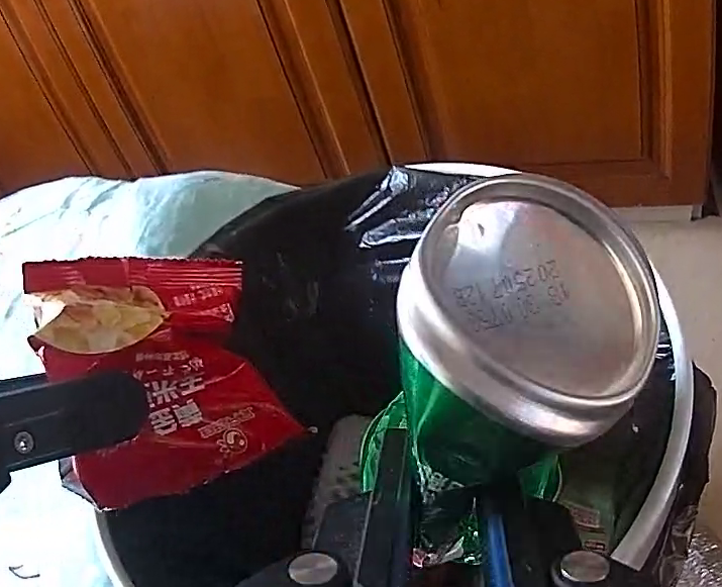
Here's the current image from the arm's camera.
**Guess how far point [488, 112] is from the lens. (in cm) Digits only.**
78.4

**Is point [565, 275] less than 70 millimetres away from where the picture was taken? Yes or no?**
no

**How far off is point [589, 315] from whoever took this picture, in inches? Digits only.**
3.3

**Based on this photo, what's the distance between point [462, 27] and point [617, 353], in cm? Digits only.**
70.3

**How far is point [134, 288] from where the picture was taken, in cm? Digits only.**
18.1

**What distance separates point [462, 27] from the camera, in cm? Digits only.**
69.7

